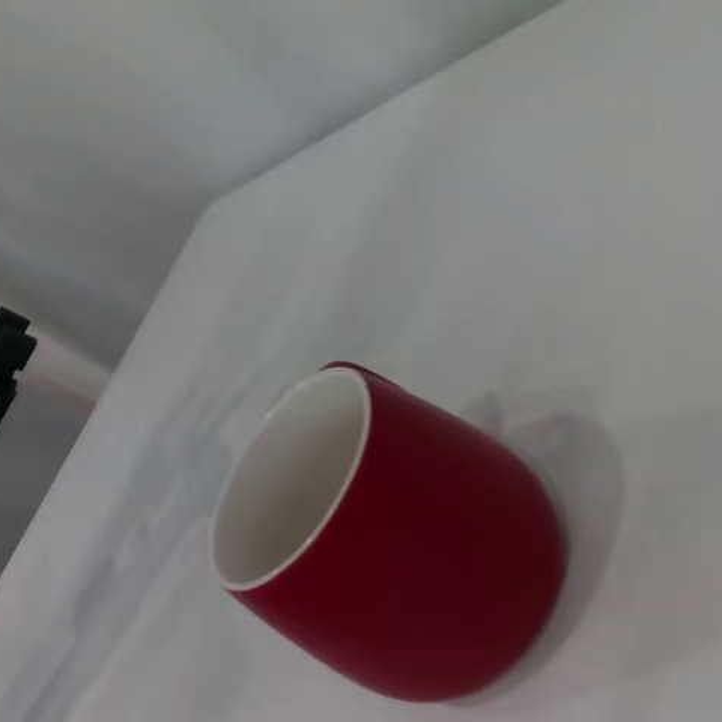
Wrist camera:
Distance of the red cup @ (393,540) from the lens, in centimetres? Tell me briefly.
In camera coordinates, the red cup @ (393,540) has a depth of 26.1 centimetres.
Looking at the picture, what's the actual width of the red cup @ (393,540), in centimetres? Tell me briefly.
Edge to edge, the red cup @ (393,540) spans 11.3 centimetres.
